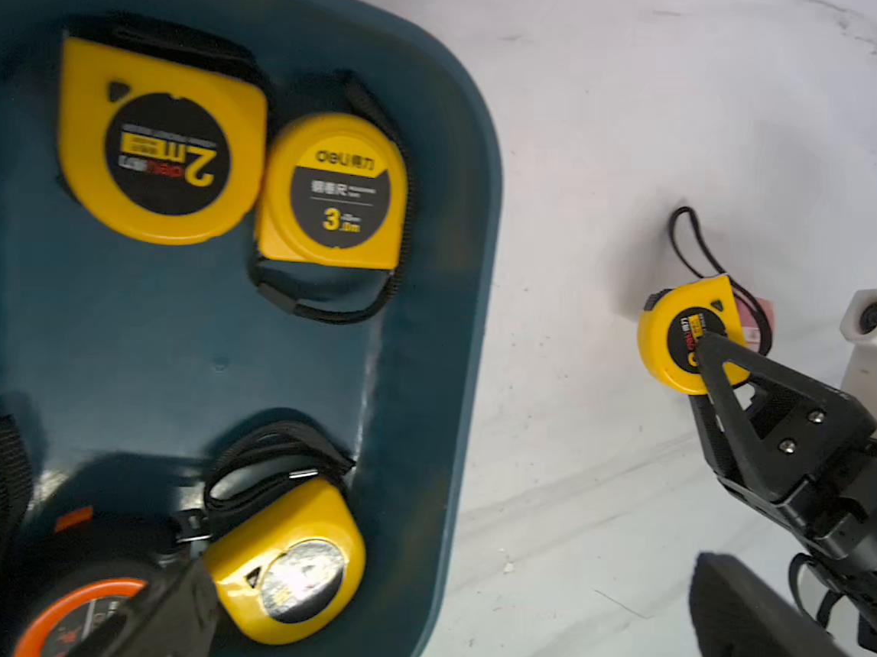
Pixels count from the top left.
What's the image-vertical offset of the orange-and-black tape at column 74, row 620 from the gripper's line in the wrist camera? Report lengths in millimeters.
down 76 mm
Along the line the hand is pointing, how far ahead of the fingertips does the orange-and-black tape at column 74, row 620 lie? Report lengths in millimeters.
40 mm
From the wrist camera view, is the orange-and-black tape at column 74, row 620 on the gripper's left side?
yes
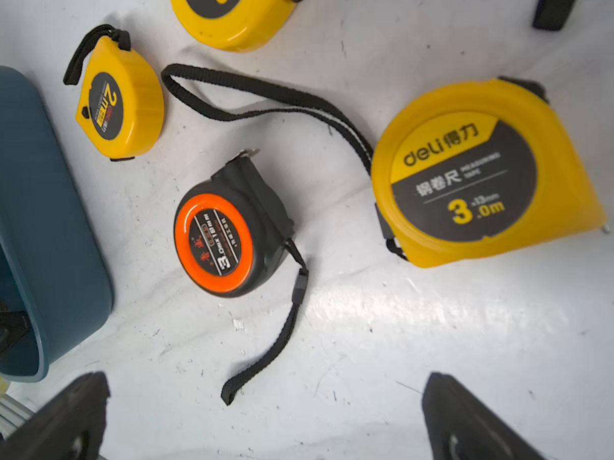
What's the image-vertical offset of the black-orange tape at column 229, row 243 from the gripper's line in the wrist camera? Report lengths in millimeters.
up 2 mm
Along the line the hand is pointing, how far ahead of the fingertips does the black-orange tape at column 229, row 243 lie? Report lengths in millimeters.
67 mm
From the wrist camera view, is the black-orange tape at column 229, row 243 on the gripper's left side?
yes
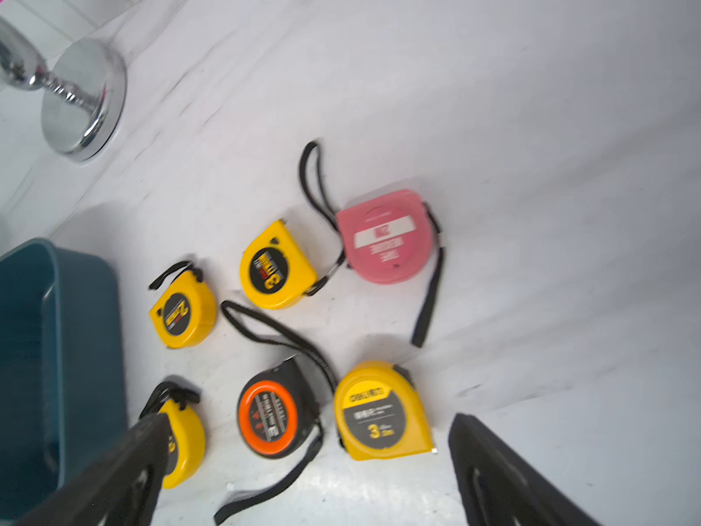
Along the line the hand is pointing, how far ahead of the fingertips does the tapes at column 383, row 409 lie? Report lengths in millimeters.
65 mm
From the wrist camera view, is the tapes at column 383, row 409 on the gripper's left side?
no
